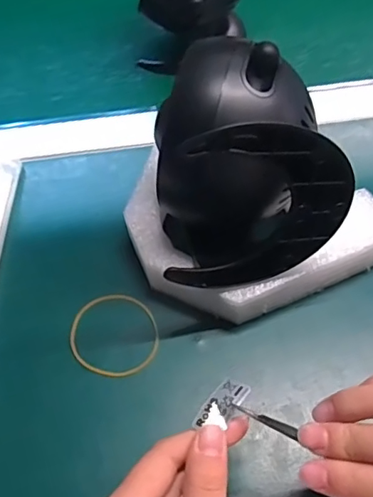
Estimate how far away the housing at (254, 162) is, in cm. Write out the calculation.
Edges: (228, 36), (228, 287)
Real size ≈ 14.7 cm
Apparent size = 287 - 36 = 251 px
Focal length ≈ 520 px
Depth = focal length * real size / apparent size = 520 * 14.7 / 251 = 30.5 cm
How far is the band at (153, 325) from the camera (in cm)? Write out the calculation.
Edges: (68, 336), (159, 336)
Real size ≈ 6.2 cm
Apparent size = 159 - 68 = 91 px
Depth = focal length * real size / apparent size = 520 * 6.2 / 91 = 35.4 cm
